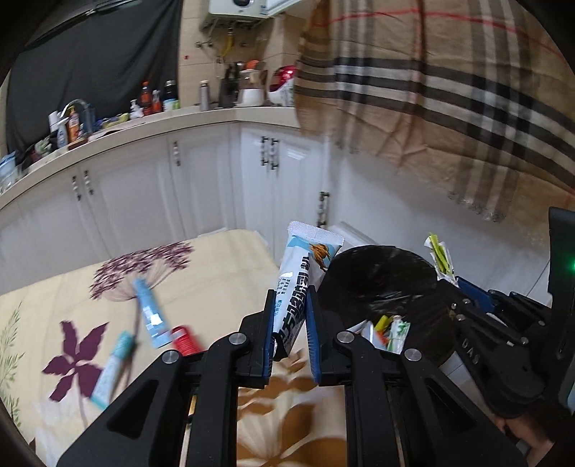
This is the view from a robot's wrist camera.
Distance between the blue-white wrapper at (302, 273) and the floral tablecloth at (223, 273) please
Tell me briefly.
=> The distance of the blue-white wrapper at (302, 273) from the floral tablecloth at (223, 273) is about 161mm.
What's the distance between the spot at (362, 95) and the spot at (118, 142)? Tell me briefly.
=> The estimated distance from the spot at (118, 142) to the spot at (362, 95) is 901mm.
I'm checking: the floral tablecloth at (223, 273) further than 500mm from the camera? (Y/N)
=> N.
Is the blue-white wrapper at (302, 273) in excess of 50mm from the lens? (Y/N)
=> Y.
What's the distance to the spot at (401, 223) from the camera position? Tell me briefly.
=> The range from the camera to the spot at (401, 223) is 434mm.
